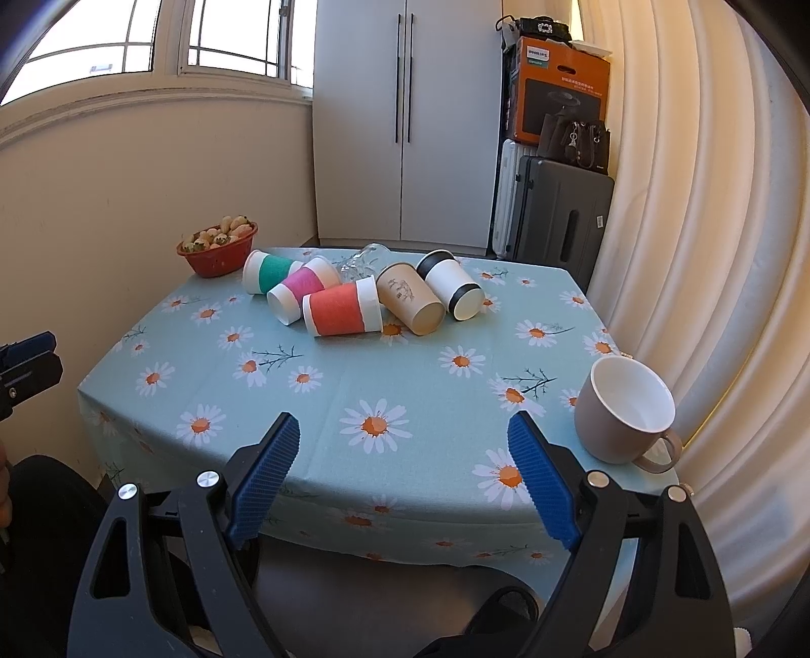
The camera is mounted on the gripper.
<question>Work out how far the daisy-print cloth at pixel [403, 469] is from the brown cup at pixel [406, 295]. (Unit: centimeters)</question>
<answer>approximately 21.1 cm</answer>
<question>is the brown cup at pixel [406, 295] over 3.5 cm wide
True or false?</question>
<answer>true</answer>
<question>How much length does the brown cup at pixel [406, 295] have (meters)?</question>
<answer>approximately 0.104 m</answer>
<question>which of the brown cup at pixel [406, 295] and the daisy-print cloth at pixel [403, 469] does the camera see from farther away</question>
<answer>the brown cup</answer>
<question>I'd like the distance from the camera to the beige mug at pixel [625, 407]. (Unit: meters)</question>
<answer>approximately 0.260 m</answer>
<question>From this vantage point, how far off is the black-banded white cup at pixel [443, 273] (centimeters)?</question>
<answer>approximately 41.9 cm</answer>
